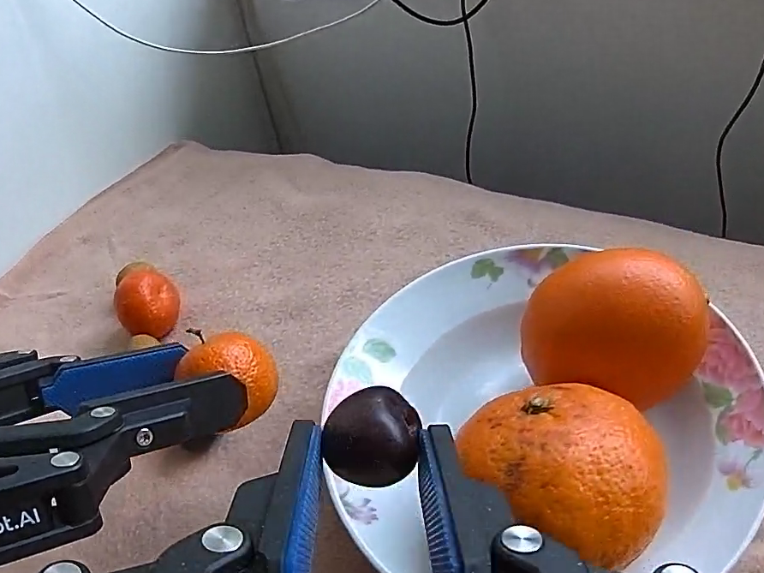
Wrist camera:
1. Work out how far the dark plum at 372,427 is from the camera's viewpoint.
The depth is 11.4 centimeters.
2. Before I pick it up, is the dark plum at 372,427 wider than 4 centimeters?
No
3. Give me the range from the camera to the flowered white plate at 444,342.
Looks like 23.6 centimeters.
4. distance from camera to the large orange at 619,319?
I'd estimate 16.8 centimeters.
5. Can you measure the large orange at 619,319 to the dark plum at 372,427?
That's roughly 10.5 centimeters.
